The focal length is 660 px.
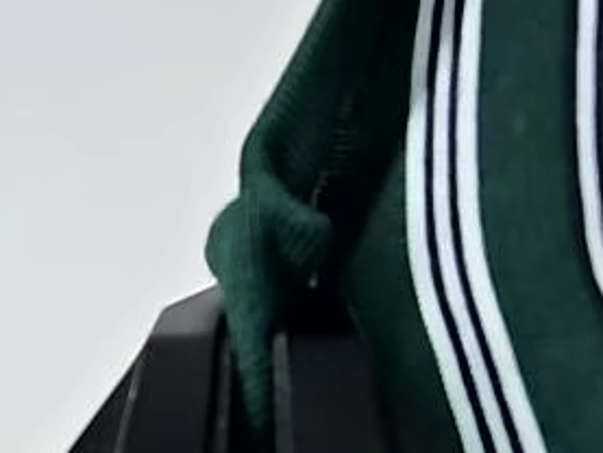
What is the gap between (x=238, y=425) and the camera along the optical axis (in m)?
0.065

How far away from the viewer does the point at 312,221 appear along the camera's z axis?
0.081 m

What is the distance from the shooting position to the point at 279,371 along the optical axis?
0.066 meters

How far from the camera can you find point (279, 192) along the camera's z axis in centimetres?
8.2

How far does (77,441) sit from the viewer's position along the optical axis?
6.1 cm

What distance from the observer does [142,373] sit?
6.6 cm

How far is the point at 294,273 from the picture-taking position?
7.8 cm

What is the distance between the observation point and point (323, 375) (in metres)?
0.067

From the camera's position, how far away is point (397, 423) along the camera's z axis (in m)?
0.063
